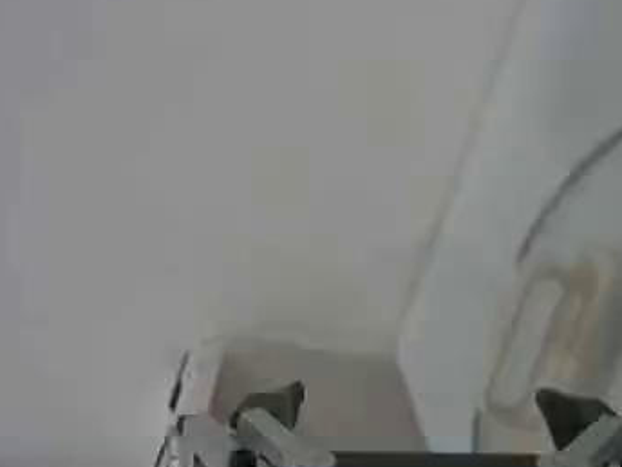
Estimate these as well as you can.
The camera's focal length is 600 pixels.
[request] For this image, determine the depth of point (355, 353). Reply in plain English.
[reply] The z-distance from the camera to point (355, 353) is 28.2 inches.
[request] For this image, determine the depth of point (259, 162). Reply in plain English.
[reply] The z-distance from the camera to point (259, 162) is 25.9 inches.
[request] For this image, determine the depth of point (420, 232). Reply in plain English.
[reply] The z-distance from the camera to point (420, 232) is 26.7 inches.
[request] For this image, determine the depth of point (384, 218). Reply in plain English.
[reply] The z-distance from the camera to point (384, 218) is 26.6 inches.
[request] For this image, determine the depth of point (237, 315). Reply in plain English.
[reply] The z-distance from the camera to point (237, 315) is 27.5 inches.
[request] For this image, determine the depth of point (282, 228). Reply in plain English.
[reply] The z-distance from the camera to point (282, 228) is 26.6 inches.
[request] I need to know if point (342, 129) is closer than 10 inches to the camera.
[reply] nope
